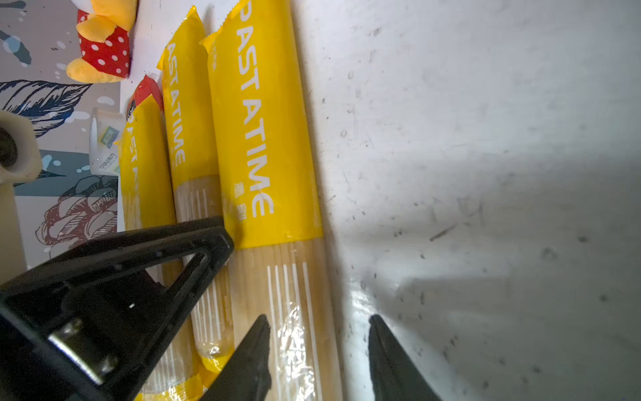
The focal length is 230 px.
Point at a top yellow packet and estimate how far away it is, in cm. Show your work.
Pixel: (183, 60)
Opposite edges: (179, 27), (194, 178)
Span in pixels = sqrt((194 - 179)^2 + (178 - 27)^2) = 152 px
True span ≈ 13.7 cm
Distance = focal length * true span / span in pixels = 230 * 13.7 / 152 = 20.7 cm
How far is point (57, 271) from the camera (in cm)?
8.9
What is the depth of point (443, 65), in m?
0.09
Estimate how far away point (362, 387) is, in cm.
11.6
